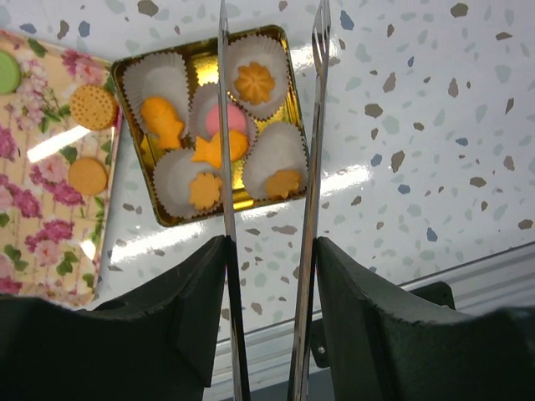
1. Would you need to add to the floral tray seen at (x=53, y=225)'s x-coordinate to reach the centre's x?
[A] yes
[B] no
A
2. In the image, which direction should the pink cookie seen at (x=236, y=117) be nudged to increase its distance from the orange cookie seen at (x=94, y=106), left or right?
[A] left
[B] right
B
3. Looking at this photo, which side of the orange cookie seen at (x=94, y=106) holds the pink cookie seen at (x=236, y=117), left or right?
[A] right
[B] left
A
